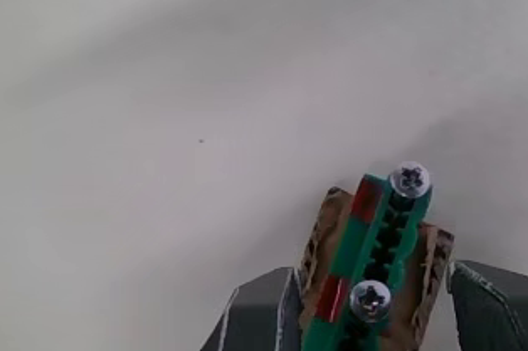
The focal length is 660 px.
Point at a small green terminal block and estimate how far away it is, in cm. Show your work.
Location: (360, 288)
Endpoints: (321, 288), (387, 309)
Apparent span = sqrt((387 - 321)^2 + (309 - 288)^2) = 69 px
Real span ≈ 1.2 cm
Distance = focal length * real span / apparent span = 660 * 1.2 / 69 = 11.5 cm
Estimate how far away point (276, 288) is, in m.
0.09
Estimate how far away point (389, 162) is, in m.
0.13
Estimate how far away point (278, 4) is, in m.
0.14
